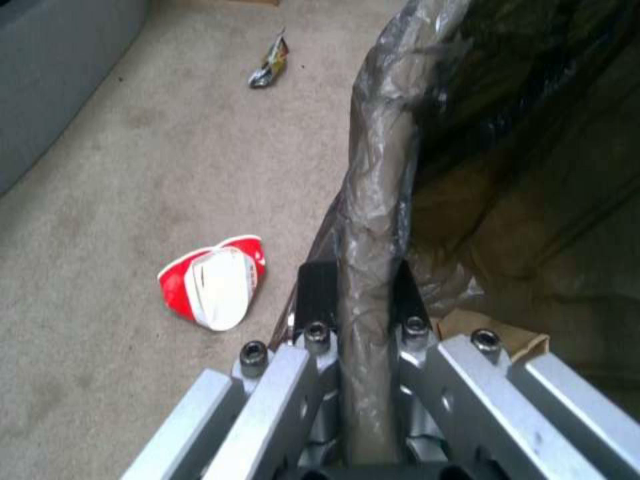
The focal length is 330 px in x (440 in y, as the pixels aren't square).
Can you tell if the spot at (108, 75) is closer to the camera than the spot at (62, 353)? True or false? false
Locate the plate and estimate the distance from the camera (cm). There isn't a plate in this view.
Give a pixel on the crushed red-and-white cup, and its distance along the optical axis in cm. (213, 283), 47.8cm
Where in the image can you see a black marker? This image doesn't seem to have a black marker in it.
